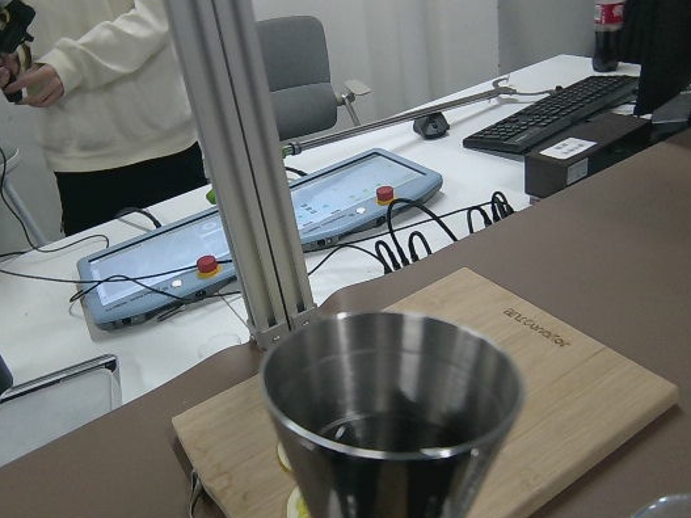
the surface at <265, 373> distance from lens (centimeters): 18.2
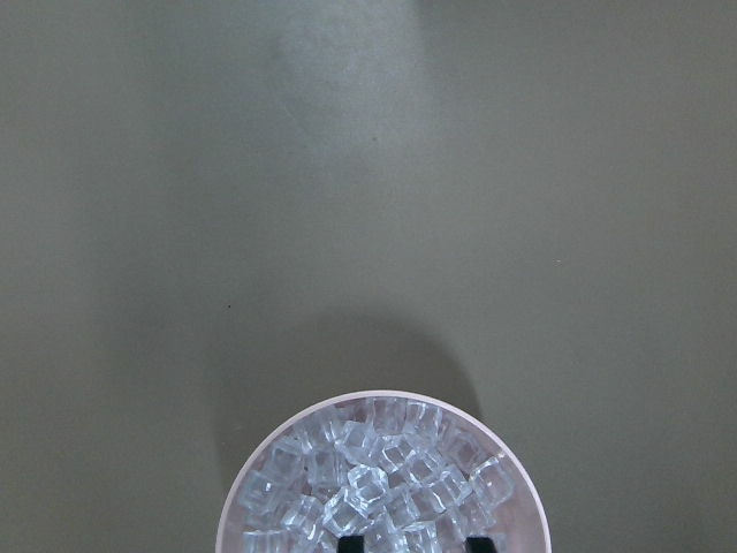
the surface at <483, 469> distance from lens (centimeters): 34.8
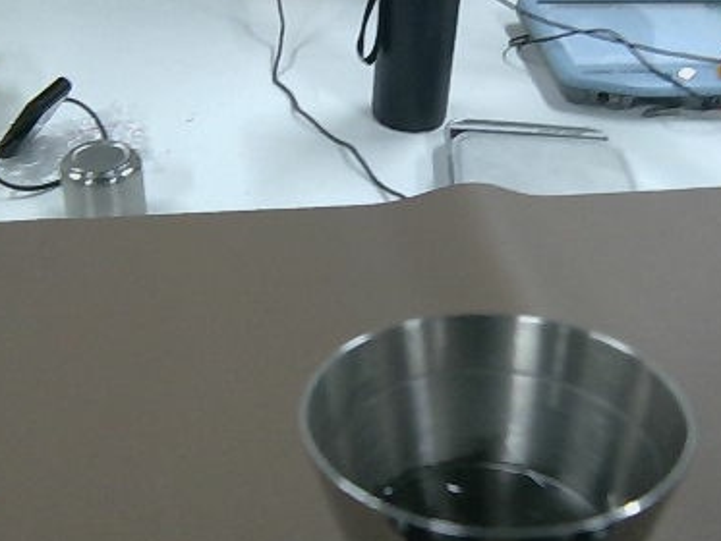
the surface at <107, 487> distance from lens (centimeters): 36.7
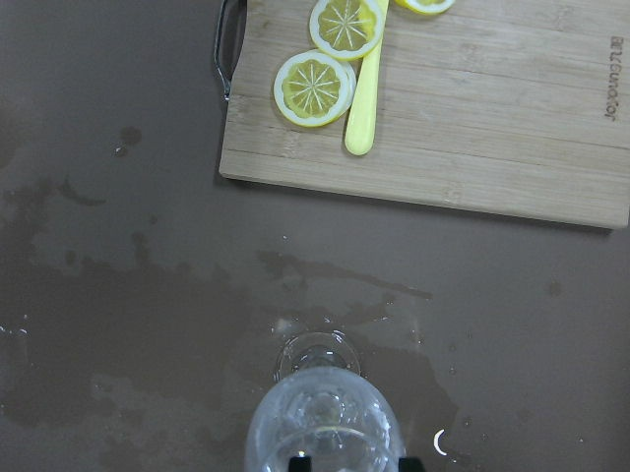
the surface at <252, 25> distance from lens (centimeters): 36.2
